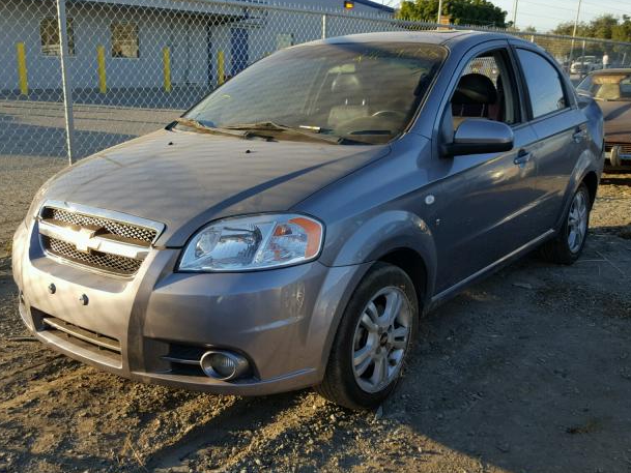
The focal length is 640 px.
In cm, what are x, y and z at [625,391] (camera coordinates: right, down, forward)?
(163, 82, 336)

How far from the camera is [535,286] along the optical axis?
490cm

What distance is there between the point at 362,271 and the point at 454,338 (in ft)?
4.61

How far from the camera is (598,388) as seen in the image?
3.38 m

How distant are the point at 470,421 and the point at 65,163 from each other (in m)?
7.71

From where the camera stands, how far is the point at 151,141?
3.70 meters

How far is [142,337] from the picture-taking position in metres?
2.57

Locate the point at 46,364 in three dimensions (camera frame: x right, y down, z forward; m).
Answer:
(-1.44, 0.69, 3.44)

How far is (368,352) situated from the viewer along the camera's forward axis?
2969 mm

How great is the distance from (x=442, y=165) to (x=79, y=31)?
20.8 m

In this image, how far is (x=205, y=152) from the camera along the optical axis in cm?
332

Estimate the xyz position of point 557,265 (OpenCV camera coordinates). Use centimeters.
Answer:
(205, 25, 541)

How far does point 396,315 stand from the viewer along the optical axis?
10.3ft

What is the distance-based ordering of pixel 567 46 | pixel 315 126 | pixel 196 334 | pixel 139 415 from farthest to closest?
pixel 567 46 → pixel 315 126 → pixel 139 415 → pixel 196 334

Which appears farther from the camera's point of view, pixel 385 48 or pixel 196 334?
pixel 385 48

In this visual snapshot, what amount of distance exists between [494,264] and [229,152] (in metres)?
1.89

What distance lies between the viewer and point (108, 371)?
2.72 metres

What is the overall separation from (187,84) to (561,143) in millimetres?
19484

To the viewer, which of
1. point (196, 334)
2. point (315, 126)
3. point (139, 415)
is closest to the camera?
point (196, 334)

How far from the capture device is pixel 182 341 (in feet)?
8.31

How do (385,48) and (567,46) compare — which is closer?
(385,48)

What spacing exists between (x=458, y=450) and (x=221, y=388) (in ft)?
3.56

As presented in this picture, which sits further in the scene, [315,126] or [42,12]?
[42,12]
